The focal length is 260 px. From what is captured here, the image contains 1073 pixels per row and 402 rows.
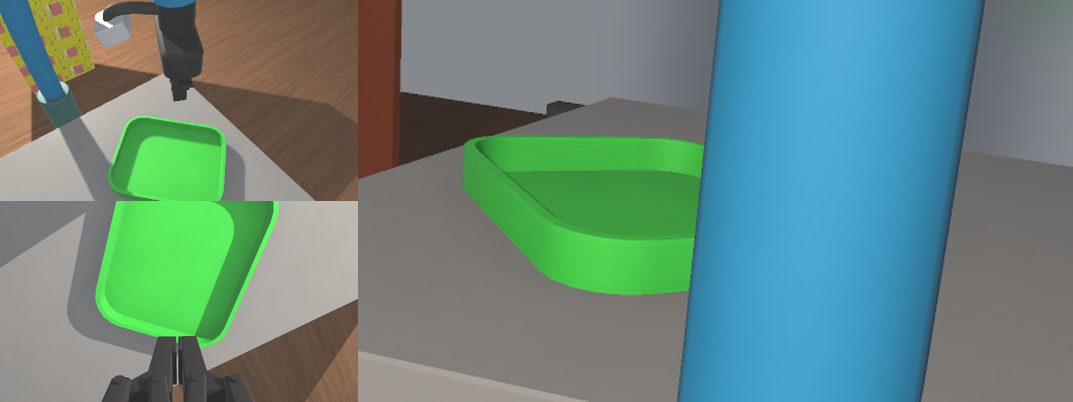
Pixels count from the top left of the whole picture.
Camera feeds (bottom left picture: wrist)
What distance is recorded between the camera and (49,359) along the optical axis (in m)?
0.446

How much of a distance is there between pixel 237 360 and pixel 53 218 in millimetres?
1212

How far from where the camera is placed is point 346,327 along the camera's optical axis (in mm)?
1324

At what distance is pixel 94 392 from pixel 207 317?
0.252m

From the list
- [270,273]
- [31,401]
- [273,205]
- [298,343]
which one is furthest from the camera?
[298,343]

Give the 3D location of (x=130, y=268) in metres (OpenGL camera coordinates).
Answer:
(-0.073, 0.050, -0.390)

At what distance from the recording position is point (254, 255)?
364 millimetres

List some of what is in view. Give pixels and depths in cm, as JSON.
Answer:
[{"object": "tray", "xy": [182, 261], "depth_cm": 38.7}]

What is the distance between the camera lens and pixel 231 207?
362mm

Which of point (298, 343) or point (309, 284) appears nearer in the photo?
point (309, 284)

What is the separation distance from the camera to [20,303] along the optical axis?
410 mm

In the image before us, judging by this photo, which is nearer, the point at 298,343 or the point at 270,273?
the point at 270,273

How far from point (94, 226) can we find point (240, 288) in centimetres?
23.2

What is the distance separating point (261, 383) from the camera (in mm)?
1437

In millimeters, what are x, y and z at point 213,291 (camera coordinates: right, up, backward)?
(55, 16, -405)

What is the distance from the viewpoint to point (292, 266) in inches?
15.58

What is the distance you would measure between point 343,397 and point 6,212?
177.8 cm

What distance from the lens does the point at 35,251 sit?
383 millimetres
